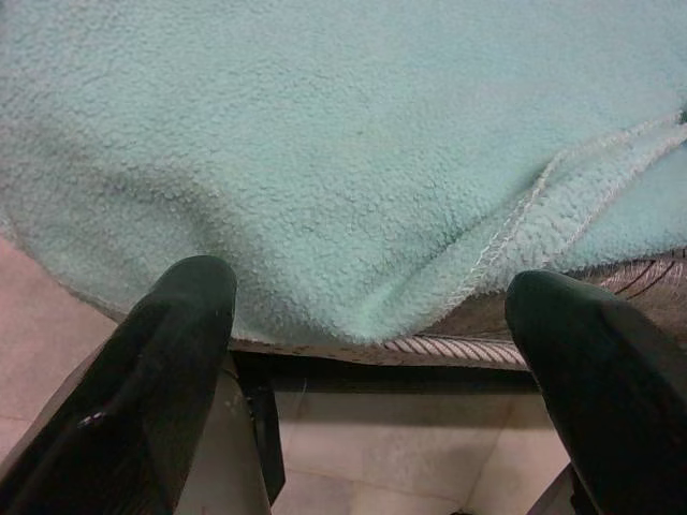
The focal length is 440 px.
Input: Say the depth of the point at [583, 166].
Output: roughly 13.7 centimeters
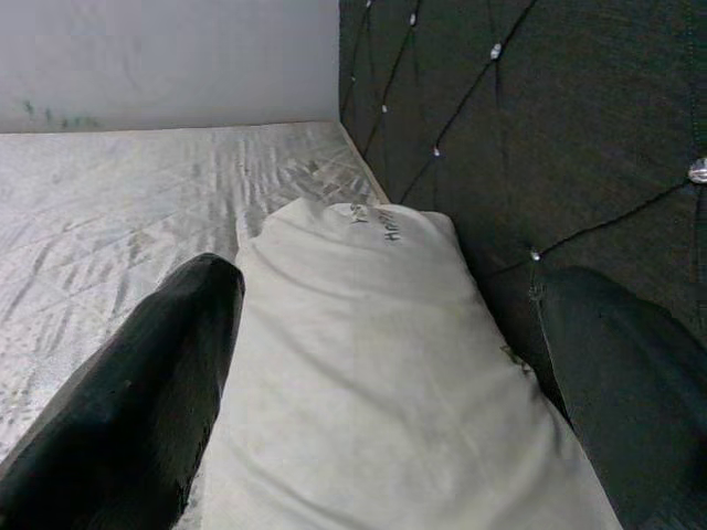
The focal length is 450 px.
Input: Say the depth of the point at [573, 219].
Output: roughly 43.4 centimeters
